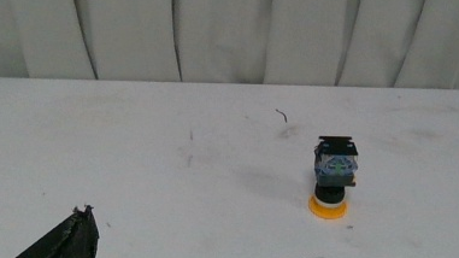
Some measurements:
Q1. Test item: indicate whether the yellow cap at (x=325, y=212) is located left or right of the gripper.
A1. right

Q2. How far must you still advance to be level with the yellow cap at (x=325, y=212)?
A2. about 28.2 cm

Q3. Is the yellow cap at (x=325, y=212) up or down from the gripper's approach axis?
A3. down

